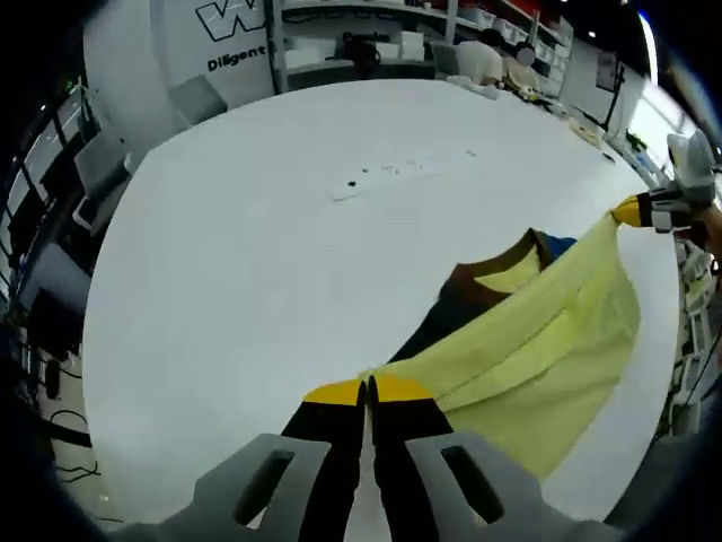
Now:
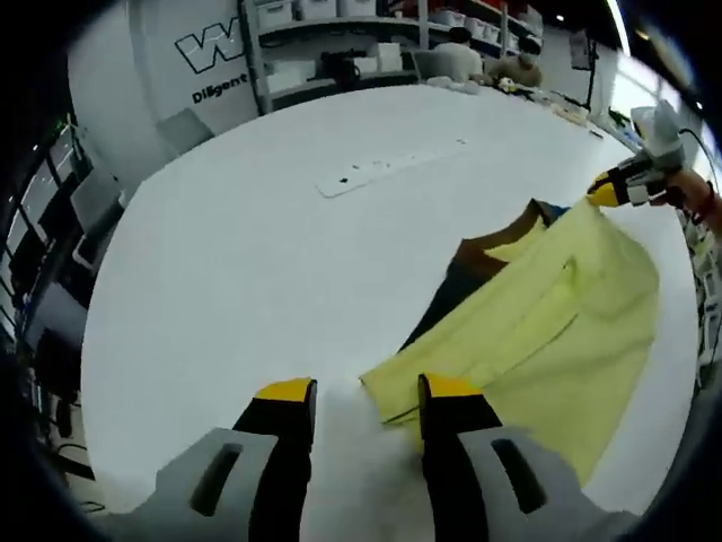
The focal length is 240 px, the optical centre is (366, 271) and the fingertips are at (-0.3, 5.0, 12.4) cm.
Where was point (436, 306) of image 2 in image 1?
[424, 325]
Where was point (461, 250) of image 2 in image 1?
[455, 274]
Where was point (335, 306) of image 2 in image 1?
[333, 313]
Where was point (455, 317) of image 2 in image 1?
[448, 344]
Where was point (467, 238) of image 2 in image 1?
[462, 263]
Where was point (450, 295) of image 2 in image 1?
[441, 317]
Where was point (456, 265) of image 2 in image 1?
[448, 290]
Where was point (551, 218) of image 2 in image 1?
[545, 249]
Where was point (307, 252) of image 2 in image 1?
[311, 255]
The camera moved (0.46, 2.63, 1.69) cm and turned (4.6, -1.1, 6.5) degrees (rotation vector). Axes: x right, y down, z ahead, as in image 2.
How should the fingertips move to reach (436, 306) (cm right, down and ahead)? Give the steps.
Match in image 1: (424, 325)
Lens distortion: small
Without the rotation = (424, 325) rotated by (-4.6, 1.1, -6.5) degrees = (437, 339)
Shift in y = 339 − 306 = 33 px
Pixels from centre = 339 − 271 = 68 px
Depth = (focal length × move down − pixels from centre × move ahead) ÷ shift = (240 × 2.63 − 68 × 1.69) ÷ 33 = (631.2 − 114.92) ÷ 33 = 516.28 ÷ 33 = 15.6 cm
Right of the camera ≈ 4.7 cm
Down from the camera ≈ 2.4 cm
From the fingertips = (right, down, depth) − fingertips = (4.7, 2.4, 15.6) − (-0.3, 5.0, 12.4) = (5.0, -2.6, 3.2) cm
Between the fingers? no
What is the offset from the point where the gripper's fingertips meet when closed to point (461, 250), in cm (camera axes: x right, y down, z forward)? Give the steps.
Match in image 1: (455, 274)
Lens distortion: small
Without the rotation = (455, 274) rotated by (-4.6, 1.1, -6.5) degrees = (461, 283)
Shift in y = 283 − 250 = 33 px
Pixels from centre = 283 − 271 = 12 px
Depth = (focal length × move down − pixels from centre × move ahead) ÷ shift = (240 × 2.63 − 12 × 1.69) ÷ 33 = (631.2 − 20.28) ÷ 33 = 610.92 ÷ 33 = 18.5 cm
Right of the camera ≈ 7.8 cm
Down from the camera ≈ -1.7 cm
From the fingertips = (right, down, depth) − fingertips = (7.8, -1.7, 18.5) − (-0.3, 5.0, 12.4) = (8.1, -6.7, 6.1) cm
Between the fingers? no
